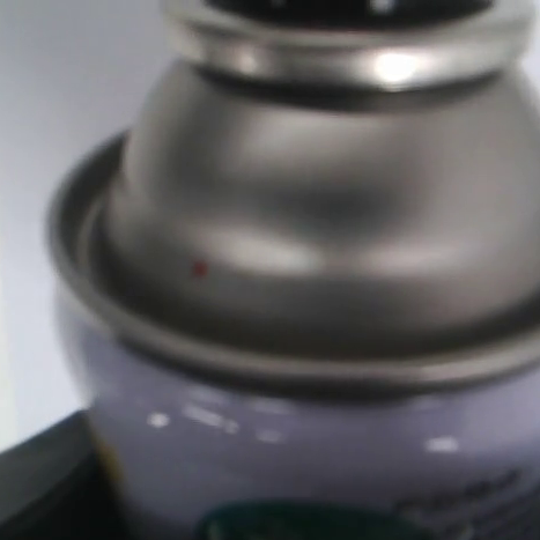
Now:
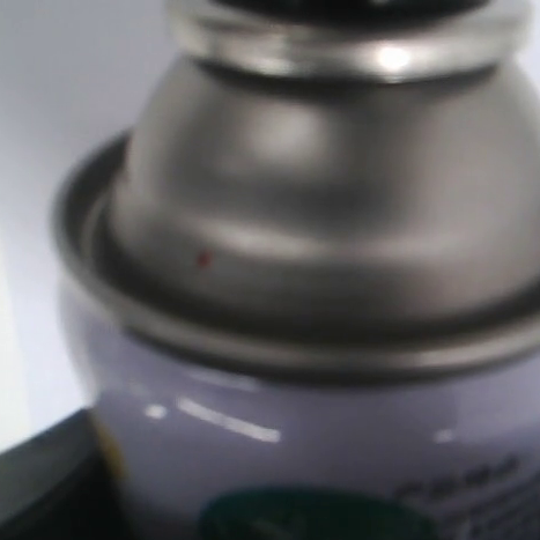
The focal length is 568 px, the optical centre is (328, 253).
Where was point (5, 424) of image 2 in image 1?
out of view
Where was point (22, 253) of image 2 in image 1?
[12, 270]
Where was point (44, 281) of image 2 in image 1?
[31, 295]
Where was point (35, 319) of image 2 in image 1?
[21, 330]
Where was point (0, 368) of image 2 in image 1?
out of view
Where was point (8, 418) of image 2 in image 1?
out of view
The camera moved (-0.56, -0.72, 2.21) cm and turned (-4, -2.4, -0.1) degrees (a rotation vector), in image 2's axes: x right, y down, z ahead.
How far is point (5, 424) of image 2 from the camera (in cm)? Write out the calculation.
In image 1: out of view, so can't triangulate
Depth ≈ 16.2 cm
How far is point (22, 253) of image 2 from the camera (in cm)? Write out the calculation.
In image 1: (12, 270)
Lens distortion: small
Corrected for the turn = (12, 270) rotated by (4, 2.4, 0.1) degrees = (42, 230)
Disparity in y = 230 - 253 = -23 px
Pixels from centre = 230 - 253 = -23 px
Depth = (focal length * move down - pixels from centre * move ahead) / disparity = (568 * (-0.72) - (-23) * 2.21) / (-23) = (-408.96 - (-50.83)) / (-23) = -358.13 / (-23) = 15.6 cm
